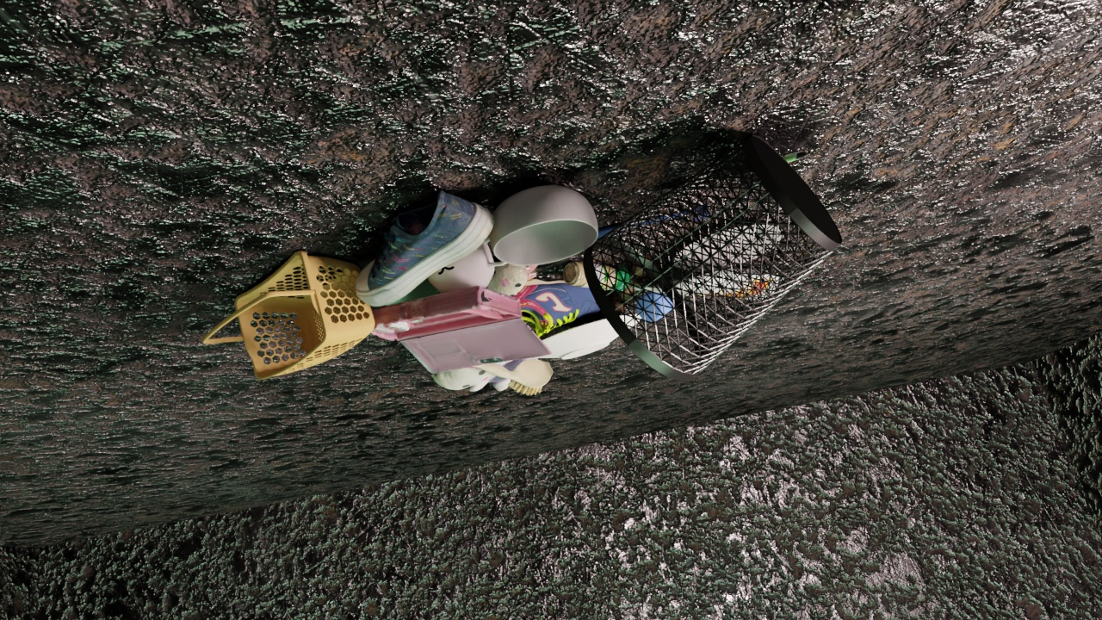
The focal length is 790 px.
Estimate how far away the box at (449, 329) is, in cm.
109.5
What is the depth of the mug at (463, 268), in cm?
104.1
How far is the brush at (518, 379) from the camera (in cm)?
141.2
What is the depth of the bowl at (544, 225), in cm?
97.1
